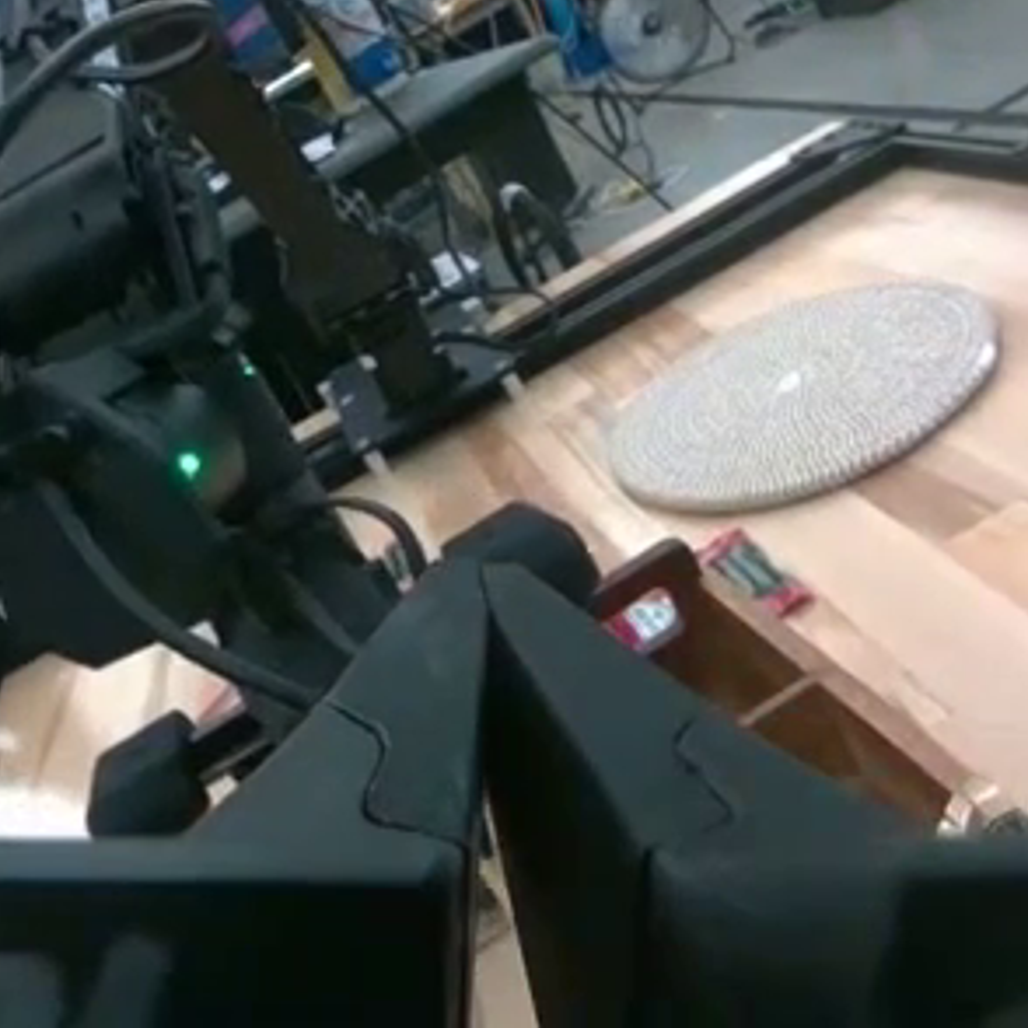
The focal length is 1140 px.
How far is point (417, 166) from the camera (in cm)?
117.5
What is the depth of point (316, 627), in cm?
34.1
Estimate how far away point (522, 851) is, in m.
0.09
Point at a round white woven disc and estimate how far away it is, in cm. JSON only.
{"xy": [809, 396], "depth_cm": 55.7}
